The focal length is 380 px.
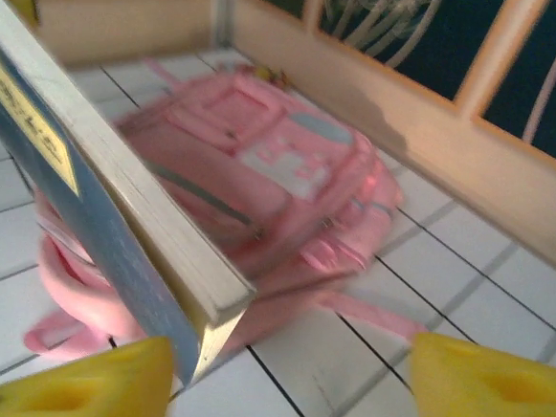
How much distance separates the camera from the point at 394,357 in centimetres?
37.5

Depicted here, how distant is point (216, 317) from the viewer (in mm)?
101

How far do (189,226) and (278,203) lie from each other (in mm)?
310

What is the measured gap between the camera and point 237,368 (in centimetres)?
34.4

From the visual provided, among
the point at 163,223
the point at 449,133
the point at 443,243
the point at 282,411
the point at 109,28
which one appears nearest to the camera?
the point at 163,223

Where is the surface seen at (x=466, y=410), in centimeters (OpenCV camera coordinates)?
(3.2, 3.4, 6.2)

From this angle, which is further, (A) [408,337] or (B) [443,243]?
(B) [443,243]

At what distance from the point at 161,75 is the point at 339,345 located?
607mm

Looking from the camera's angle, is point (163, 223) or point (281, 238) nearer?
point (163, 223)

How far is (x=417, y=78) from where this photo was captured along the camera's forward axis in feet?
1.968

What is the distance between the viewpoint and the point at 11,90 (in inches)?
5.72

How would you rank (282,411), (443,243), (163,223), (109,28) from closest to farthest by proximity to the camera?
1. (163,223)
2. (282,411)
3. (443,243)
4. (109,28)

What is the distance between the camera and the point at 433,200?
1.873 feet

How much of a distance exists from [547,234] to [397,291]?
264 mm

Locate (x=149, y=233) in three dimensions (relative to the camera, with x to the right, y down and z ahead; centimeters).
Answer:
(-3.7, 0.7, 10.8)

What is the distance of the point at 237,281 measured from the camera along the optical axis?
0.104 metres

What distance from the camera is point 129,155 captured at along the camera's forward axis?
0.115 meters

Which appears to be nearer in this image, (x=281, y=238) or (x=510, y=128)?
(x=281, y=238)

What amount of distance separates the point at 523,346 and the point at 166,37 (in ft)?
2.831

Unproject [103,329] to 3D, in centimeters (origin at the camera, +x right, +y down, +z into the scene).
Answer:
(-15.0, 10.4, 32.3)

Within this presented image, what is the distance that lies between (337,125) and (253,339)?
0.329 m

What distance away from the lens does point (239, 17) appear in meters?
0.877

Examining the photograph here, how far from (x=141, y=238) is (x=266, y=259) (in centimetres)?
26.9
